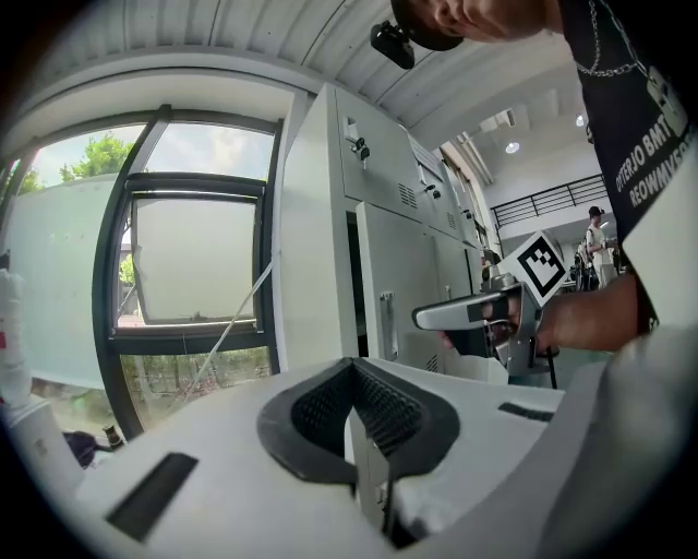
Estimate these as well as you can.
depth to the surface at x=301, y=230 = 38 cm
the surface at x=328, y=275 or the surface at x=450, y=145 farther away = The surface at x=450, y=145
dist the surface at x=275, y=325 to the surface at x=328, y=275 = 67 cm
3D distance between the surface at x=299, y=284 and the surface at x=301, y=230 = 13 cm
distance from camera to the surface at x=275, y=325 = 78 cm
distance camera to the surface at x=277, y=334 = 76 cm
